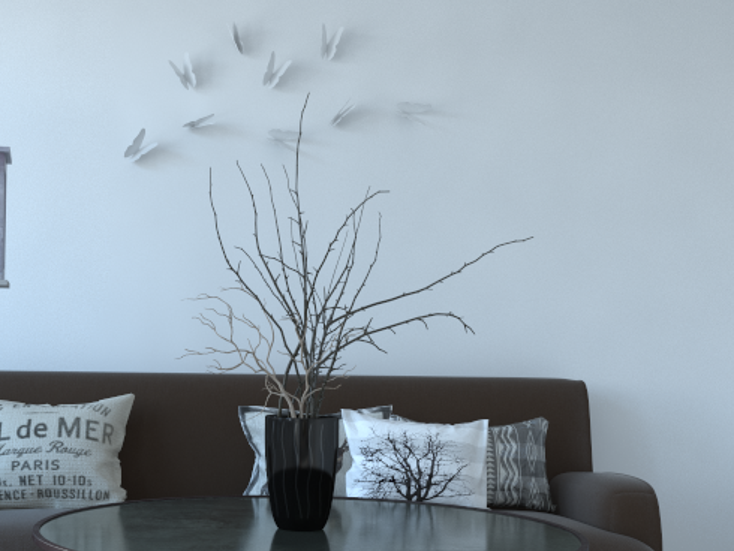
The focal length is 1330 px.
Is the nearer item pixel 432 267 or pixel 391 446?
pixel 391 446

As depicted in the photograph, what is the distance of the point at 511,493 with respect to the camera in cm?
409

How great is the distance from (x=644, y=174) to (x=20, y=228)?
2.15 meters

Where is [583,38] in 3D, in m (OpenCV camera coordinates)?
(0.74, -0.82, 4.71)

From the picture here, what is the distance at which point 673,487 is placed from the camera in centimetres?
470

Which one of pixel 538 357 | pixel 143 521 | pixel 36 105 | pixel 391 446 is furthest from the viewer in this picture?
pixel 538 357

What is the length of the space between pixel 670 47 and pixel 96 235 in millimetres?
2086

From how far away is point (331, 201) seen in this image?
4.51 metres

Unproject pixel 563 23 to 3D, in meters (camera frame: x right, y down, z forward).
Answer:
(0.67, -0.87, 4.69)

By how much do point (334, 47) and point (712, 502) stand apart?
204 centimetres

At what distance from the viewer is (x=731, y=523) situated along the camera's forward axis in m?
4.73

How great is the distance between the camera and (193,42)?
445 cm

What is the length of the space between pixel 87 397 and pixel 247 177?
93cm

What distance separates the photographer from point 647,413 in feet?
15.4

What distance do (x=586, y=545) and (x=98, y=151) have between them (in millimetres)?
2191

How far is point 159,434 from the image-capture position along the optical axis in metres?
4.10

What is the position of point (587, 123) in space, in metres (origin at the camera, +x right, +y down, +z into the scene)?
(0.75, -0.52, 4.69)

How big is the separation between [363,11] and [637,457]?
5.89ft

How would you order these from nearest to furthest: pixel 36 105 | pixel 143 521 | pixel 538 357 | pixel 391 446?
pixel 143 521, pixel 391 446, pixel 36 105, pixel 538 357

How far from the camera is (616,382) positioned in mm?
4674

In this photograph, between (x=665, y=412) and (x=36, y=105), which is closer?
(x=36, y=105)

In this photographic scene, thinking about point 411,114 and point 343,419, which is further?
point 411,114

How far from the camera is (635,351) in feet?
15.4
